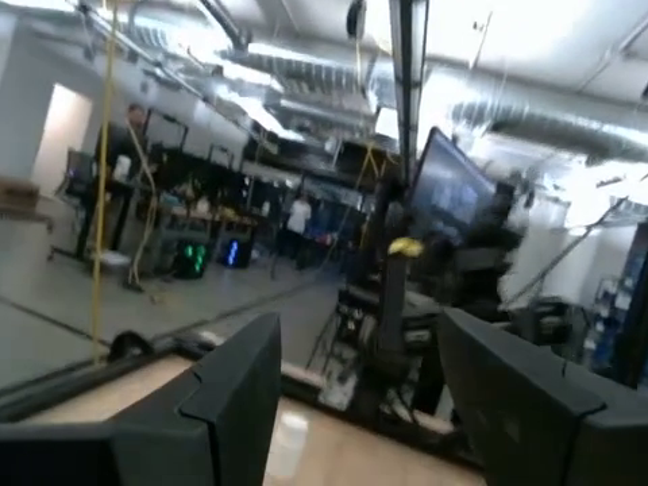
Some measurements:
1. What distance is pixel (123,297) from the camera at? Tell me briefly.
I'd say 3.78 m.
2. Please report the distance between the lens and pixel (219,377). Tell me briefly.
Close to 0.07 m.
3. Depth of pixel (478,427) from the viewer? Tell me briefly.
0.09 m or so.
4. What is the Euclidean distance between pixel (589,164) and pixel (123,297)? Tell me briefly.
Around 4.62 m.
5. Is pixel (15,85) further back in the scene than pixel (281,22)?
Yes
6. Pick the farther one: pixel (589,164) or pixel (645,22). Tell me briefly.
It's pixel (589,164).
